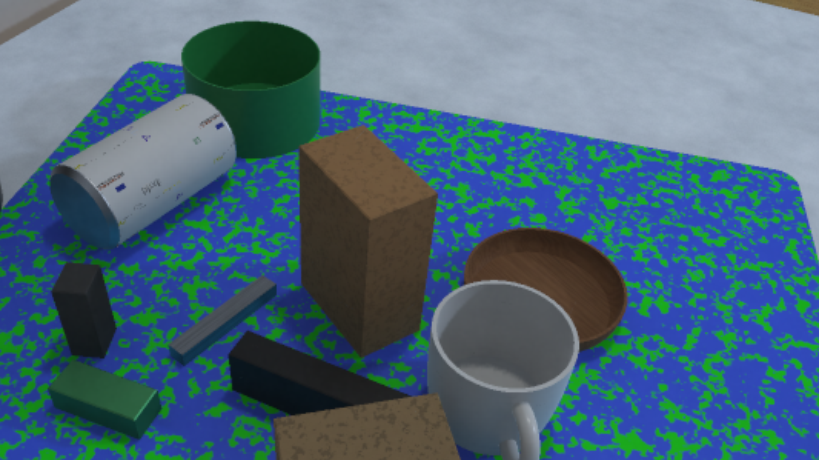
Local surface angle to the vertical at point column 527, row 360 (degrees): 10 deg
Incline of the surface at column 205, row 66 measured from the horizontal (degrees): 90 deg
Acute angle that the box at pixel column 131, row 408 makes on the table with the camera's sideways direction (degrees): 19 deg
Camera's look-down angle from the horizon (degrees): 41 deg
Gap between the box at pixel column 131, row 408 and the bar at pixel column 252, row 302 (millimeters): 33 millimeters
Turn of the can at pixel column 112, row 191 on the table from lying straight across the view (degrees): 56 deg
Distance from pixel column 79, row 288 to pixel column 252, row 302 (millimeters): 110 millimeters
